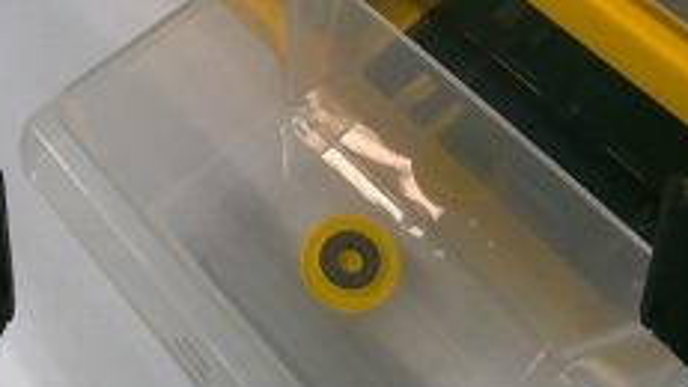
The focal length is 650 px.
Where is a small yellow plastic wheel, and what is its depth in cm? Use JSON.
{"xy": [352, 272], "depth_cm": 18.9}
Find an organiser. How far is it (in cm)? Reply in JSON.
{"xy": [233, 150], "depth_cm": 23.9}
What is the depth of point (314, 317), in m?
0.21
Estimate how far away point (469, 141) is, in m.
0.15
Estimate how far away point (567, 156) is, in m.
0.22
